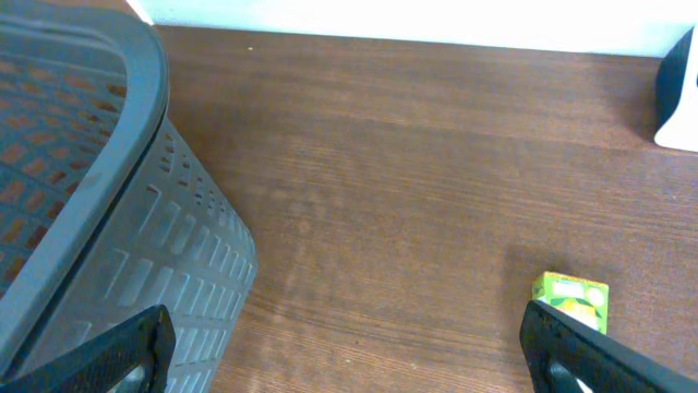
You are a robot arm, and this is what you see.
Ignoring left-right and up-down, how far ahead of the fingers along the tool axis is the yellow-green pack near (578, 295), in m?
About 0.177 m.
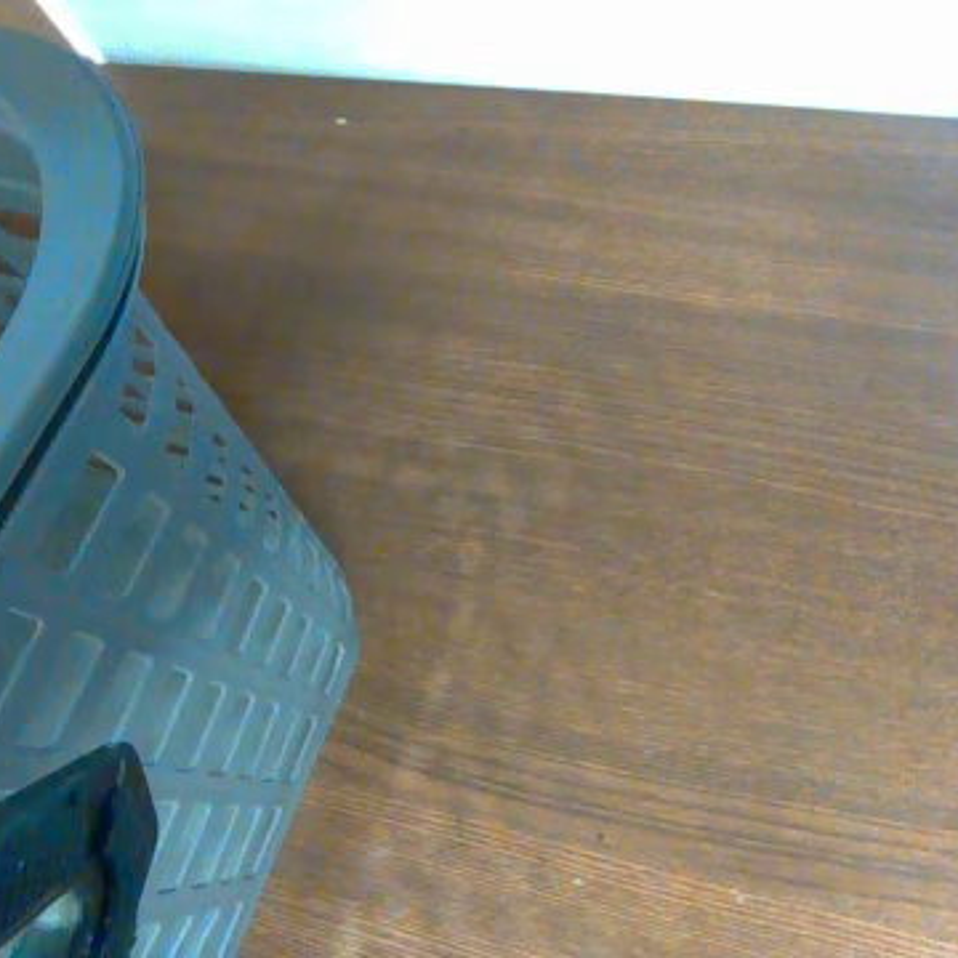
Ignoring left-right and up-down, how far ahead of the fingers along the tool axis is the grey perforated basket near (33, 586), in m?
About 0.076 m.
